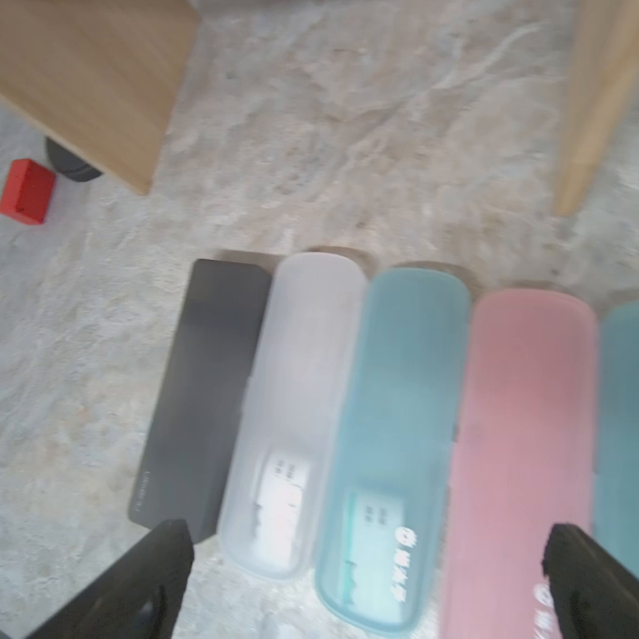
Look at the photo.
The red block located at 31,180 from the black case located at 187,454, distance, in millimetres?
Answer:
Straight line: 351 millimetres.
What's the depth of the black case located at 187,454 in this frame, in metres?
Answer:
The depth is 0.285 metres.
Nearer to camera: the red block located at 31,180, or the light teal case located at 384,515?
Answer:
The light teal case is in front.
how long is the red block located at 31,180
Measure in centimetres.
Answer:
6.3 centimetres, roughly.
